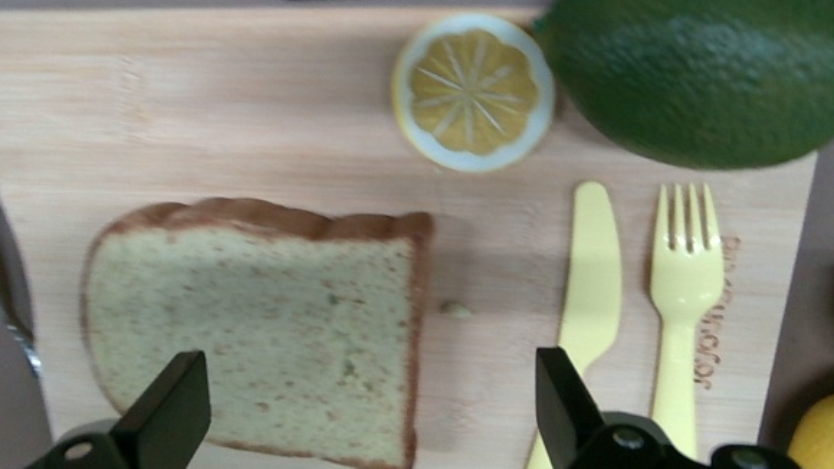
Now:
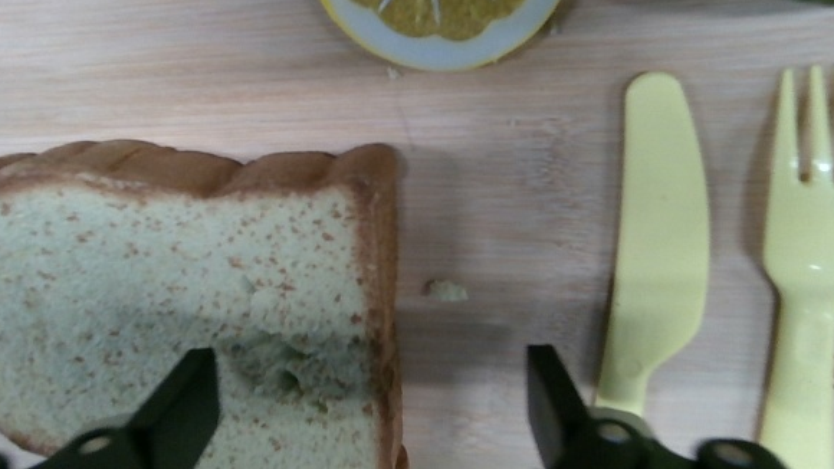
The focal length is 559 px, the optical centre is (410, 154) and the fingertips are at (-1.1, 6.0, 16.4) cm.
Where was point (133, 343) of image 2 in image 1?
[240, 338]
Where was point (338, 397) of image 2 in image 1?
[382, 380]
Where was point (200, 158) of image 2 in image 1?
[303, 214]
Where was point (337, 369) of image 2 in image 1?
[384, 359]
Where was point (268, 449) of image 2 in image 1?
[324, 420]
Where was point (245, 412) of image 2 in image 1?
[312, 391]
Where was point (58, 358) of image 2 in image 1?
[179, 349]
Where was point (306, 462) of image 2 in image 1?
[351, 430]
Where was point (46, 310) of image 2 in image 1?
[181, 312]
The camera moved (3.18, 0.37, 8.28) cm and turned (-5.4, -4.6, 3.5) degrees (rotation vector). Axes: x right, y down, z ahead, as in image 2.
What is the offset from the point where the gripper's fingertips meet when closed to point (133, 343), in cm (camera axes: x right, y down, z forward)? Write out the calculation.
Same point in image 1: (240, 338)
Lens distortion: small
Without the rotation = (240, 338) rotated by (5.4, 4.6, -3.5) degrees = (301, 286)
Parallax in x = 301 − 133 = 168 px
Pixels from centre = 301 − 410 = -109 px
Depth = (focal length × move right − pixels from centre × move ahead) / parallax = (559 × 3.18 − (-109) × 8.28) / 168 = (1777.62 − (-902.52)) / 168 = 2680.14 / 168 = 16.0 cm
Right of the camera = (x − centre x) × depth / focal length = (133 − 410) × 16.0 / 559 = -7.9 cm
Down from the camera = (y − centre y) × depth / focal length = (343 − 154) × 16.0 / 559 = 5.4 cm
Offset = (right, down, depth) − fingertips = (-7.9, 5.4, 16.0) − (-1.1, 6.0, 16.4) = (-6.8, -0.6, -0.4) cm
Between the fingers? no
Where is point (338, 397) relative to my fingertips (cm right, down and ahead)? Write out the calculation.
Same point in image 1: (382, 380)
Lens distortion: small
Without the rotation = (382, 380) rotated by (5.4, 4.6, -3.5) degrees = (439, 321)
Parallax in x = 439 − 338 = 101 px
Pixels from centre = 439 − 410 = 29 px
Depth = (focal length × move right − pixels from centre × move ahead) / parallax = (559 × 3.18 − 29 × 8.28) / 101 = (1777.62 − 240.12) / 101 = 1537.5 / 101 = 15.2 cm
Right of the camera = (x − centre x) × depth / focal length = (338 − 410) × 15.2 / 559 = -2.0 cm
Down from the camera = (y − centre y) × depth / focal length = (397 − 154) × 15.2 / 559 = 6.6 cm
Offset = (right, down, depth) − fingertips = (-2.0, 6.6, 15.2) − (-1.1, 6.0, 16.4) = (-0.9, 0.6, -1.2) cm
Between the fingers? yes
